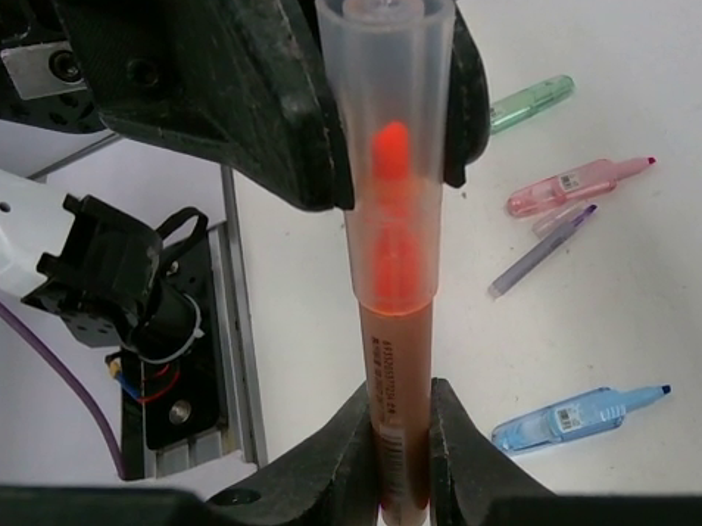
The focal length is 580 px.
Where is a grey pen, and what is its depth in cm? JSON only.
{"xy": [564, 232], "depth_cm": 43.7}
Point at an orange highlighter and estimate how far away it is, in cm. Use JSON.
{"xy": [387, 28], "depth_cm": 5.8}
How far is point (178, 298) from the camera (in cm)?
46.7
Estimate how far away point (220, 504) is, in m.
0.069
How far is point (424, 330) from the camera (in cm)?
9.7
